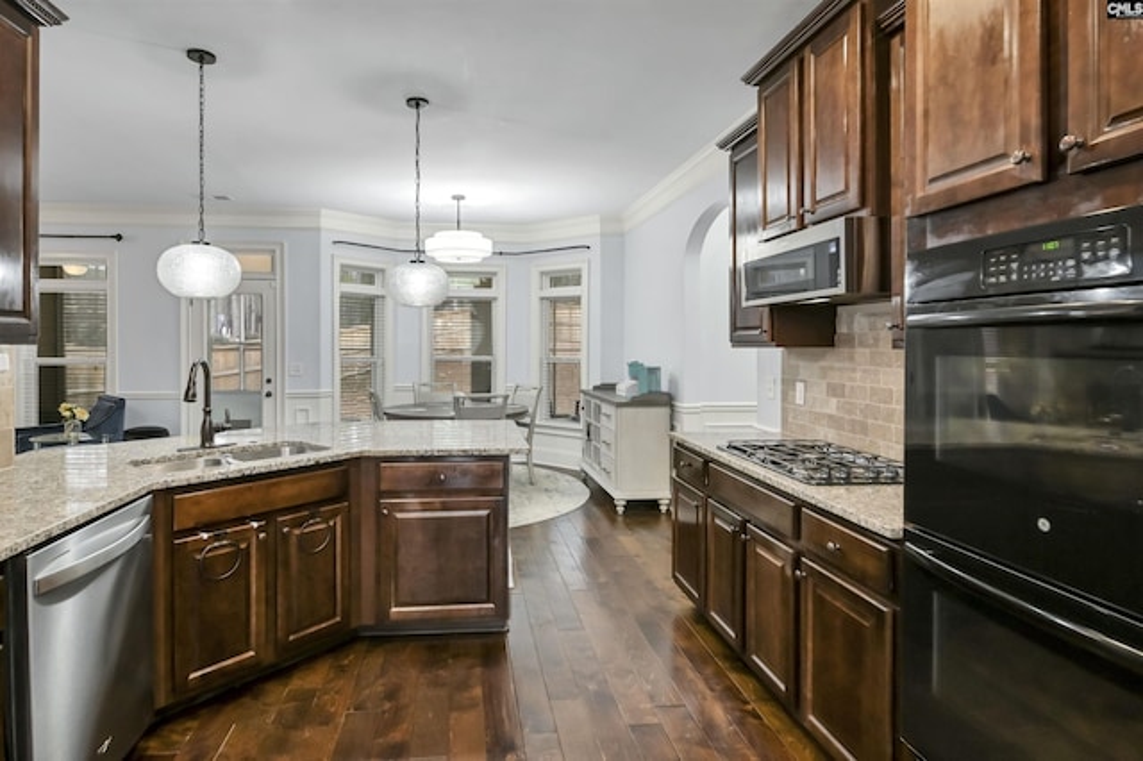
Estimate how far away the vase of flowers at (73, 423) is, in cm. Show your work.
Edges: (73, 404), (73, 444)
Actual size ≈ 27.3 cm
Size in pixels = 444 - 404 = 40 px
Focal length ≈ 710 px
Distance from the camera = focal length × actual size / size in pixels = 710 × 27.3 / 40 = 484.6 cm
